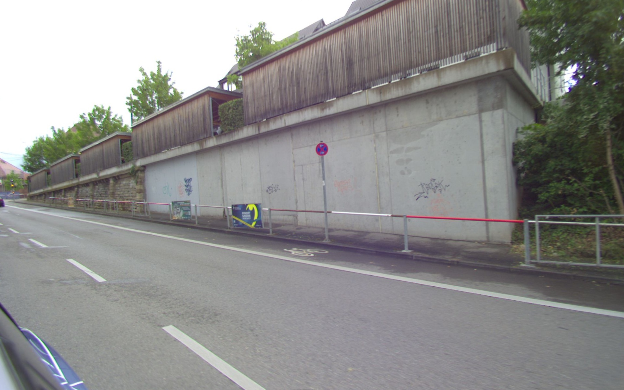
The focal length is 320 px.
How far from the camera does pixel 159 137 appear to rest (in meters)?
20.5

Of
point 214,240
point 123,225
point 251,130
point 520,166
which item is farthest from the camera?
point 123,225

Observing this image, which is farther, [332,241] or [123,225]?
[123,225]

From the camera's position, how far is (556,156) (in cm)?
802

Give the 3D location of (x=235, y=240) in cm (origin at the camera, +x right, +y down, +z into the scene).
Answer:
(-241, 153, 1089)

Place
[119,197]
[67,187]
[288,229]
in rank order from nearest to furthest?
[288,229], [119,197], [67,187]

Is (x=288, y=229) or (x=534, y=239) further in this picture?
(x=288, y=229)

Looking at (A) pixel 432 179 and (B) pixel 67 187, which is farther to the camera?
(B) pixel 67 187

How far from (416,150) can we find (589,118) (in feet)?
13.6

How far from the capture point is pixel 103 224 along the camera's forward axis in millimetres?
17125

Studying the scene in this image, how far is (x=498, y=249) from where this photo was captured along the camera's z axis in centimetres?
729

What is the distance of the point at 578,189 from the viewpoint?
7529 millimetres

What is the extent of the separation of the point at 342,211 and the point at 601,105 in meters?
7.25

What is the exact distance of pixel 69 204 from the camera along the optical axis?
30469mm

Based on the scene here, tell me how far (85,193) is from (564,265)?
36.2m

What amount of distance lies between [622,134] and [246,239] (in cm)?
1059

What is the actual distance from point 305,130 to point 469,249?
701 centimetres

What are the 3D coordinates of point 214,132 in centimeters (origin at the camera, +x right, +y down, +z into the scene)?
(-476, -308, 1671)

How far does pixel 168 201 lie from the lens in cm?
1685

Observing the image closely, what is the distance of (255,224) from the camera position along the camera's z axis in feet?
40.0

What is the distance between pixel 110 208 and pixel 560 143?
2838cm

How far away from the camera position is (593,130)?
8.44 m

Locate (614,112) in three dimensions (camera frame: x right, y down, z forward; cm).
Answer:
(748, -194, 790)
